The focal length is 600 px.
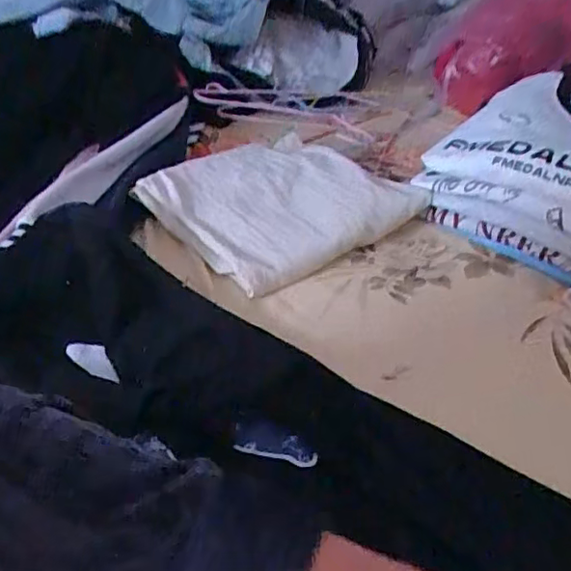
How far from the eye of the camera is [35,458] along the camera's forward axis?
0.282 meters

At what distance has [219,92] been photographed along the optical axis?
0.988 m

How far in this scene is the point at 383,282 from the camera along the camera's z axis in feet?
2.212

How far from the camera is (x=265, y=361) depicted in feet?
1.729

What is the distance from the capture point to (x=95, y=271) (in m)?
0.622

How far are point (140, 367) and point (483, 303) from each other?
361 mm

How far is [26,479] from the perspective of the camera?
277mm

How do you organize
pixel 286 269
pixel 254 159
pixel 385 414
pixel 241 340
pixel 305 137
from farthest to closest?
pixel 305 137
pixel 254 159
pixel 286 269
pixel 241 340
pixel 385 414

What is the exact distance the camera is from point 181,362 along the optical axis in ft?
1.763

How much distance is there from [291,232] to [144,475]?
1.468 feet

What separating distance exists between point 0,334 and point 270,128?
615 mm

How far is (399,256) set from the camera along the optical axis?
0.727m

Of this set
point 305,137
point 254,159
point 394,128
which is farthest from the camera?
point 394,128

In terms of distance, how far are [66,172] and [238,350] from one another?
427mm

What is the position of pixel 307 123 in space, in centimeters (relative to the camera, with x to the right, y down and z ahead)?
(3.8, -27.9, 103.8)

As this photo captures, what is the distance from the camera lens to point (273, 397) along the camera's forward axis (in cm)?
49.7

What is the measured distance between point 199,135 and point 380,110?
0.385 meters

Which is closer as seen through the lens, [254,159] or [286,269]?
[286,269]

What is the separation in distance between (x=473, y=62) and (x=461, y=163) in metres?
0.408

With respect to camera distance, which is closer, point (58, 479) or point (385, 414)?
point (58, 479)

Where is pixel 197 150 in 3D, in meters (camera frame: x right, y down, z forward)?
(-0.130, -0.198, 0.881)

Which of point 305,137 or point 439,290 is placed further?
point 305,137

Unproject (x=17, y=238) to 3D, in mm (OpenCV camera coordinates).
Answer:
(-285, -50, 639)
